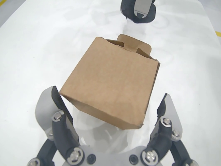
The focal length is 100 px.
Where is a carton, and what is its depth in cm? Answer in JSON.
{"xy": [111, 86], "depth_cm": 9.6}
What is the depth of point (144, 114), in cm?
9.0
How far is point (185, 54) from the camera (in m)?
0.24
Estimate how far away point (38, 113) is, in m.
0.08
